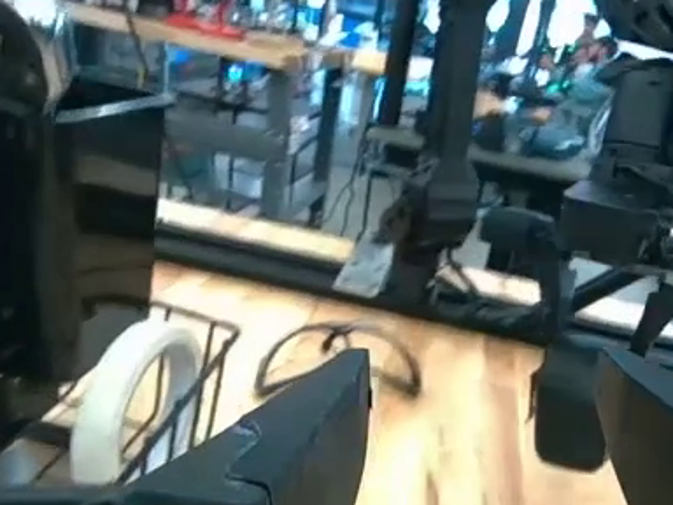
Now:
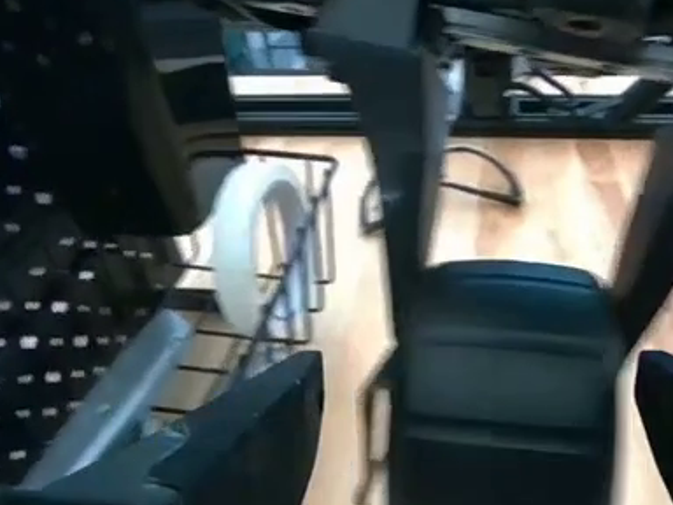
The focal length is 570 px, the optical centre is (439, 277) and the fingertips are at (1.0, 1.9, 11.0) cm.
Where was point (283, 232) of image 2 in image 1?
[166, 389]
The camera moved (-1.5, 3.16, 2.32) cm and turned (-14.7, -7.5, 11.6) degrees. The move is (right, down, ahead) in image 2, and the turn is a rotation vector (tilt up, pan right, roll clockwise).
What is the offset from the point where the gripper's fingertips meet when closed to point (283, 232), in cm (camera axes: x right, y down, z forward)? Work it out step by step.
Match in image 1: (166, 389)
Lens distortion: small
With the camera's turn undone = (166, 389) rotated by (14.7, 7.5, -11.6) degrees = (270, 282)
Shift in y = 282 - 232 = 50 px
Pixels from centre = 282 - 277 = 5 px
Depth = (focal length * move down - pixels from centre * move ahead) / shift = (570 * 3.16 - 5 * 2.32) / 50 = (1801.2 - 11.6) / 50 = 1789.6 / 50 = 35.8 cm
Right of the camera = (x - centre x) * depth / focal length = (283 - 439) * 35.8 / 570 = -9.8 cm
Down from the camera = (y - centre y) * depth / focal length = (232 - 277) * 35.8 / 570 = -2.8 cm
Offset = (right, down, depth) - fingertips = (-9.8, -2.8, 35.8) - (1.0, 1.9, 11.0) = (-10.8, -4.7, 24.8) cm
If I closed now, would that point be between the fingertips? no
